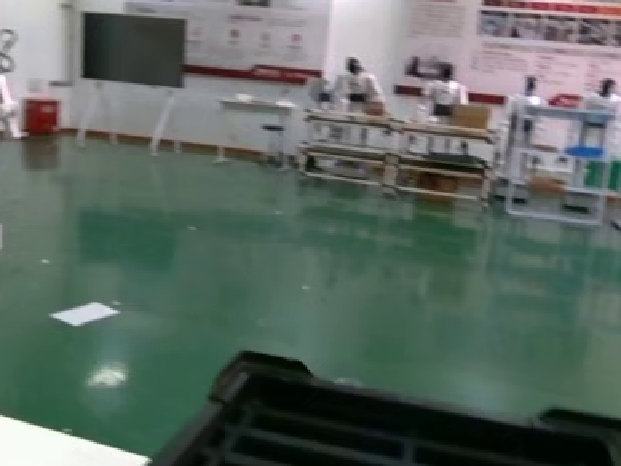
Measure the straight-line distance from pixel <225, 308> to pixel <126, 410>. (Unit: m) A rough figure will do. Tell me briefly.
The actual distance between pixel <225, 308> and pixel <126, 410> is close to 1.0 m.
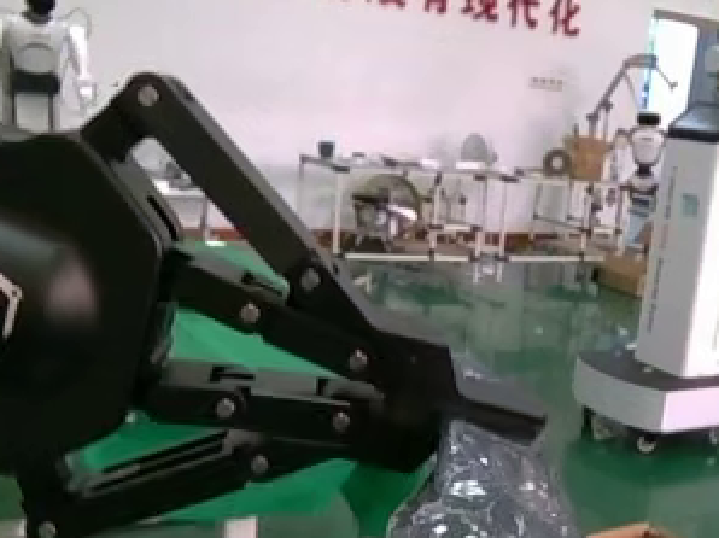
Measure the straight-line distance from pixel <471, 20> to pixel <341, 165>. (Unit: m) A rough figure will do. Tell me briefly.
The actual distance between pixel <471, 20> and pixel <341, 165> is close to 1.6 m.
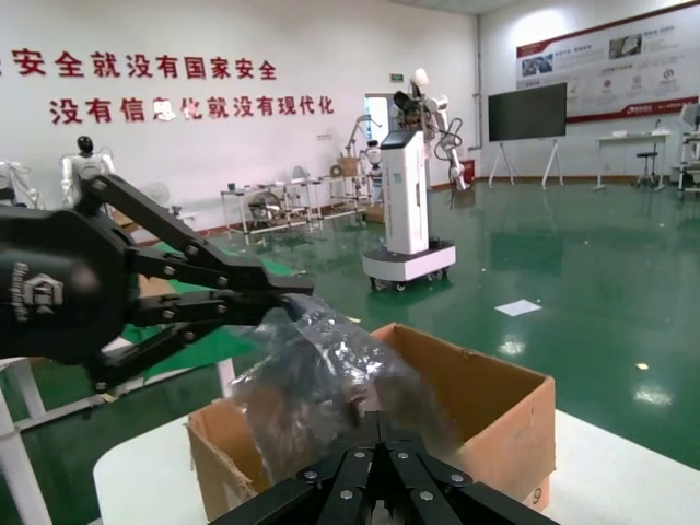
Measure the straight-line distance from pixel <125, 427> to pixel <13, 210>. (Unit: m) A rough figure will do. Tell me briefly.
The actual distance between pixel <125, 427> and pixel <13, 210> is close to 2.1 m.
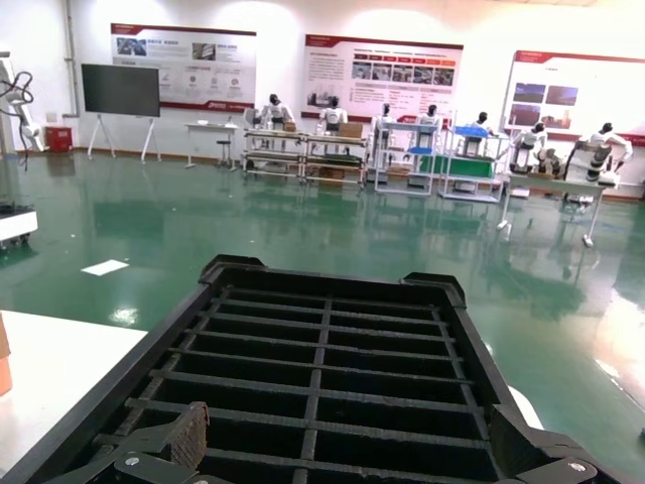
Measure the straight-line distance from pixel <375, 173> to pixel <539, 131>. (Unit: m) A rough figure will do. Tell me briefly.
The actual distance between pixel <375, 173> and pixel <539, 131> is close to 2.3 m.
